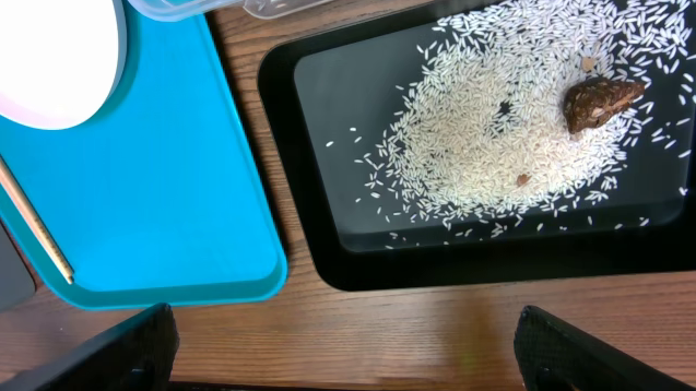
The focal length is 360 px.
Is the distance from the camera to the point at (209,249) smaller than the distance from the camera to the point at (56,295)? Return a boolean.
true
Figure out whether the point at (238,355) or the point at (155,199) is nearer the camera.
the point at (155,199)
At what distance from the camera does the point at (331,161) appear, in cm?
28 cm
